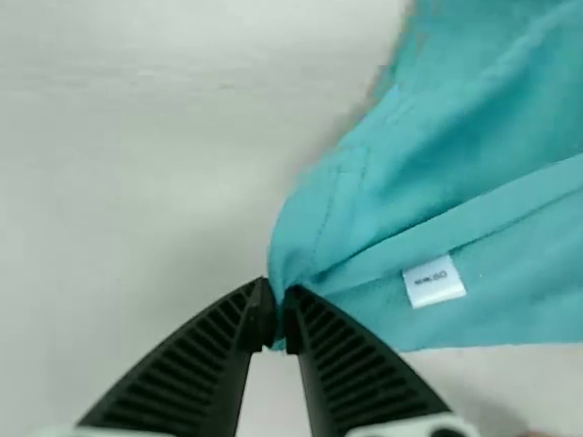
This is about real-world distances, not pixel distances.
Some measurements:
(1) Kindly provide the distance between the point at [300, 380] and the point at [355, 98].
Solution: Approx. 16.7 cm.
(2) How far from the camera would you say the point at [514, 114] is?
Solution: Approx. 21.5 cm.
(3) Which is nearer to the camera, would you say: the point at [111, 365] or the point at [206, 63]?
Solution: The point at [206, 63].
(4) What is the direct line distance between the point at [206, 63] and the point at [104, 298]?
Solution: Approx. 15.4 cm.
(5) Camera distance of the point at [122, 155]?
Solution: Approx. 26.7 cm.
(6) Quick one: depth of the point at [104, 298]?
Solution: Approx. 28.6 cm.
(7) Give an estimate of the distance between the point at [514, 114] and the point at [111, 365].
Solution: Approx. 27.4 cm.
